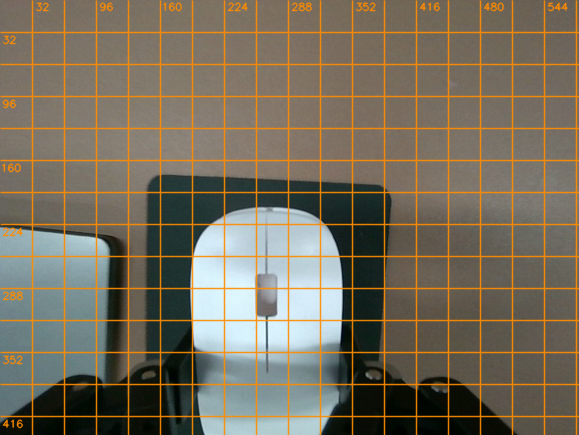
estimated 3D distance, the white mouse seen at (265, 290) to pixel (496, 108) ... 19.9 cm
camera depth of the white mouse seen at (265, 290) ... 12.4 cm
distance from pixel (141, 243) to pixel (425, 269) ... 19.4 cm
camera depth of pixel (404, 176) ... 23.1 cm
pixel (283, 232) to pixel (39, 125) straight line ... 21.4 cm
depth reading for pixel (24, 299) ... 23.5 cm
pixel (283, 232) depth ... 12.3 cm
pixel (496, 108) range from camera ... 22.5 cm
